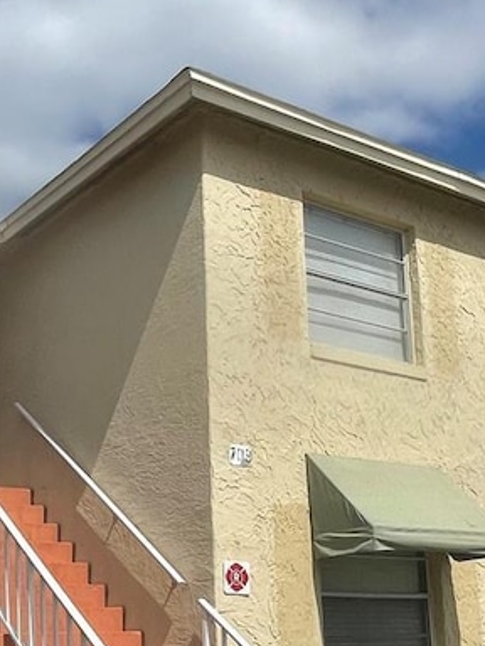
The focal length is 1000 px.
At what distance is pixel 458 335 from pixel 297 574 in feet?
11.0

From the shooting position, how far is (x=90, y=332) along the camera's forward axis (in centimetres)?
982

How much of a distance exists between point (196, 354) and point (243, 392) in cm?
50

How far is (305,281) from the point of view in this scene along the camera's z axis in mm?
9096

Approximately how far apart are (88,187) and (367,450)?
12.1ft

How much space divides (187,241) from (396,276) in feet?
8.06

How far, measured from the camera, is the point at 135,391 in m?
8.87

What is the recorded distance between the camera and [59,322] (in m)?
10.4

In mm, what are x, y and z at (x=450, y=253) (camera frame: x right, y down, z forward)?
(2056, -675, 10412)

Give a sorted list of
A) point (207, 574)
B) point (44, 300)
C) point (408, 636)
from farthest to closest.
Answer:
point (44, 300) > point (408, 636) > point (207, 574)

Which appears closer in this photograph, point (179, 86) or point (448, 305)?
point (179, 86)

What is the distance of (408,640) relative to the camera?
896cm

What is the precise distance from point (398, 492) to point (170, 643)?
7.71ft

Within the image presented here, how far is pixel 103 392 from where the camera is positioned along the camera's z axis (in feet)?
30.8

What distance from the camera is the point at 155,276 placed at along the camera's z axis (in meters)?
8.90

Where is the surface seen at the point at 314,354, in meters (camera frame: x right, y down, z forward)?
(0.62, 0.28, 8.87)

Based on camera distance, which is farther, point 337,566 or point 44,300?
point 44,300

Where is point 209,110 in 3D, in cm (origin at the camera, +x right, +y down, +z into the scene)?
(-29, -175, 857)

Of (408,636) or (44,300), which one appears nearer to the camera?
(408,636)

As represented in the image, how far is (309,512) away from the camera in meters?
8.29

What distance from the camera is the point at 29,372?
10.9 m

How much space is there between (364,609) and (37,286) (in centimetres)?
496

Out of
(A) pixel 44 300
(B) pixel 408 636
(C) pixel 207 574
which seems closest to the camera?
(C) pixel 207 574
